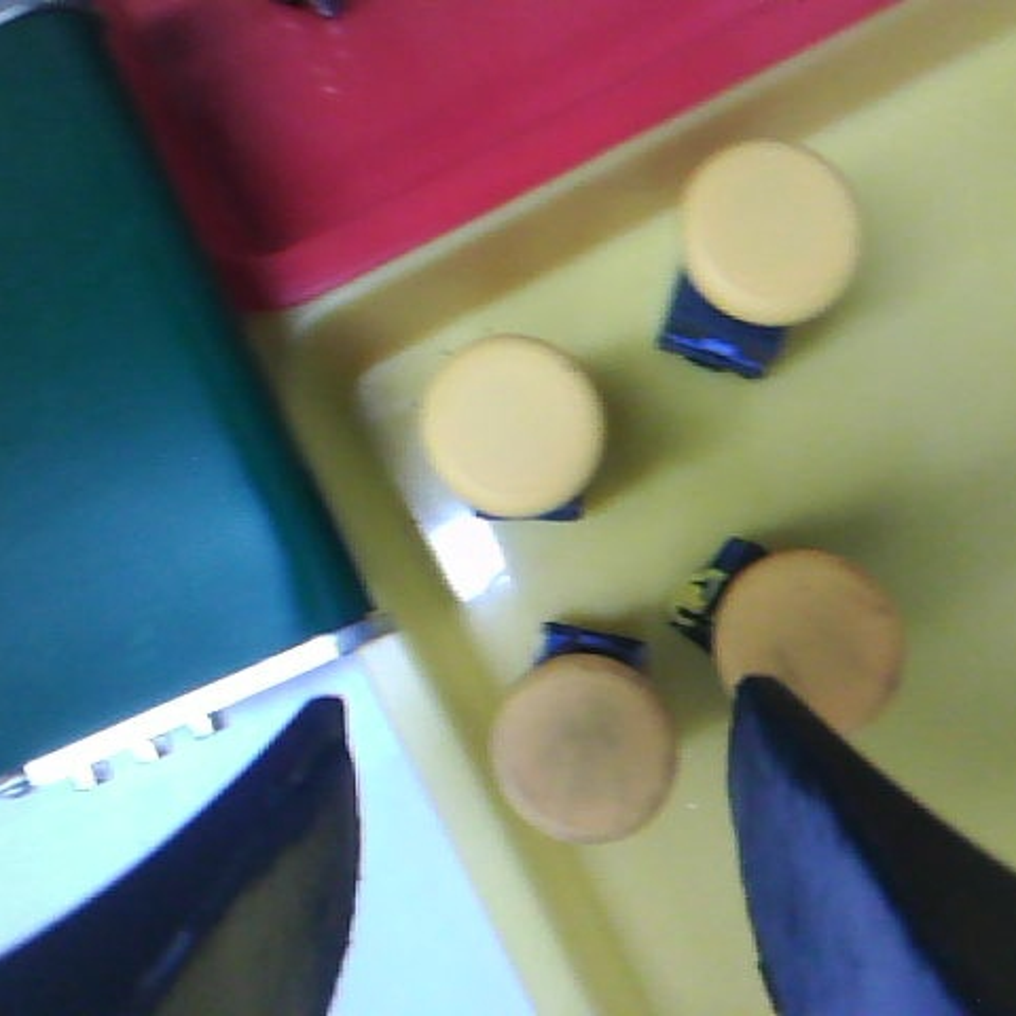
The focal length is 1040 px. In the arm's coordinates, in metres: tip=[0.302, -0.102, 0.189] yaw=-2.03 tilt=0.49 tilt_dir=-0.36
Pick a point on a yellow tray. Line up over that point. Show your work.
Yellow tray: at (989, 428)
Where the gripper would land: (582, 700)
Offset right in the image ~ 0.111 m
Offset up in the image ~ 0.066 m
Image right, in the arm's axes = (cos(yaw), sin(yaw)) = (cos(-2.03), sin(-2.03)) = (-0.443, -0.896)
Image up, in the arm's axes = (-sin(yaw), cos(yaw)) = (0.896, -0.443)
Move = offset right * image right + offset up * image up = 0.111 * (-0.443, -0.896) + 0.066 * (0.896, -0.443) = (0.010, -0.129) m
Goal = tip + move = (0.302, -0.102) + (0.010, -0.129) = (0.312, -0.231) m
Length of the move = sqrt(0.010**2 + (-0.129)**2) = 0.129 m
Lined up to begin with (within 0.02 m)? 0.129 >= 0.02, so no
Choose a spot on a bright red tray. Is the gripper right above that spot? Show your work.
Bright red tray: at (324, 147)
Where the gripper would land: (582, 700)
Offset right in the image ~ -0.072 m
Offset up in the image ~ 0.152 m
Image right, in the arm's axes = (cos(yaw), sin(yaw)) = (cos(-2.03), sin(-2.03)) = (-0.443, -0.896)
Image up, in the arm's axes = (-sin(yaw), cos(yaw)) = (0.896, -0.443)
Move = offset right * image right + offset up * image up = -0.072 * (-0.443, -0.896) + 0.152 * (0.896, -0.443) = (0.168, -0.003) m
Goal = tip + move = (0.302, -0.102) + (0.168, -0.003) = (0.470, -0.105) m
Length of the move = sqrt(0.168**2 + (-0.003)**2) = 0.168 m
Lined up (within 0.02 m)? 0.168 >= 0.02, so no
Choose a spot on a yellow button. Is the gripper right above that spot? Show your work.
Yellow button: at (767, 212)
Where the gripper would land: (582, 700)
Offset right in the image ~ 0.041 m
Offset up in the image ~ 0.100 m
Image right, in the arm's axes = (cos(yaw), sin(yaw)) = (cos(-2.03), sin(-2.03)) = (-0.443, -0.896)
Image up, in the arm's axes = (-sin(yaw), cos(yaw)) = (0.896, -0.443)
Move = offset right * image right + offset up * image up = 0.041 * (-0.443, -0.896) + 0.100 * (0.896, -0.443) = (0.071, -0.081) m
Goal = tip + move = (0.302, -0.102) + (0.071, -0.081) = (0.373, -0.183) m
Length of the move = sqrt(0.071**2 + (-0.081)**2) = 0.108 m
Lined up (within 0.02 m)? 0.108 >= 0.02, so no
